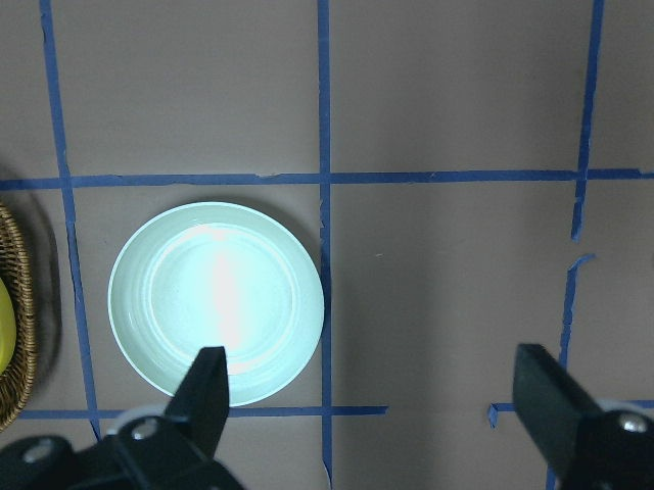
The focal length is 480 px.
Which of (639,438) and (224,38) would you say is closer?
(639,438)

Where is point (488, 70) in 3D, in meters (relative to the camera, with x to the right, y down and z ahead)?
(0.137, -0.154, 0.425)

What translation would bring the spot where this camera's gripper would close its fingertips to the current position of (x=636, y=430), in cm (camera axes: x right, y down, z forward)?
(5.0, 0.0, -6.2)

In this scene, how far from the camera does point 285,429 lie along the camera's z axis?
1.612ft

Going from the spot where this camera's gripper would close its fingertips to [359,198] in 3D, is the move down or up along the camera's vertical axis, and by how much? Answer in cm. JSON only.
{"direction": "up", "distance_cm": 8.0}

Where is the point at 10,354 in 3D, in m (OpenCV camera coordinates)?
(-0.301, 0.104, 0.441)

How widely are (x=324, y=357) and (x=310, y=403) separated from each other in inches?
2.05

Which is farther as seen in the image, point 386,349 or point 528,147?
point 386,349

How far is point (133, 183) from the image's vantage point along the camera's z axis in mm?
440

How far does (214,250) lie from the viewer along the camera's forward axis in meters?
0.447

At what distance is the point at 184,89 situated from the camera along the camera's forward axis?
0.425m

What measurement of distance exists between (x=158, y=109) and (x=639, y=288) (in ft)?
1.596

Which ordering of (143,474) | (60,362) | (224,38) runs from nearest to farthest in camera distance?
(143,474)
(224,38)
(60,362)

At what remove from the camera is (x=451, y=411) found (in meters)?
0.490

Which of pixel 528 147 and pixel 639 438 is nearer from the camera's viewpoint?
pixel 639 438

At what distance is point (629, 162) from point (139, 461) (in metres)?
0.486

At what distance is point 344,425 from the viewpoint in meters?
0.491

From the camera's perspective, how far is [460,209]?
44.9 cm

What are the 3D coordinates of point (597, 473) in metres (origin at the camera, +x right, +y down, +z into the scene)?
(0.044, 0.039, 0.080)

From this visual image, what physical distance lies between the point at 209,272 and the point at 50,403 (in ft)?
0.721

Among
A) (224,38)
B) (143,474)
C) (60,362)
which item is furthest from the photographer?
(60,362)

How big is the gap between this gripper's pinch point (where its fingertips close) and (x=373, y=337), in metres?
0.319

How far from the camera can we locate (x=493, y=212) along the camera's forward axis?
45.0 cm

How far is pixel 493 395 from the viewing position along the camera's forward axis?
48.7cm

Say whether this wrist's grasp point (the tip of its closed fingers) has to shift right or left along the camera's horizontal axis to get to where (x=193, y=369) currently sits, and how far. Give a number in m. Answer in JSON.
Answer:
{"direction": "left", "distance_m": 0.050}

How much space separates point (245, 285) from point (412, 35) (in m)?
0.272

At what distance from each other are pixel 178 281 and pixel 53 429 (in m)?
0.212
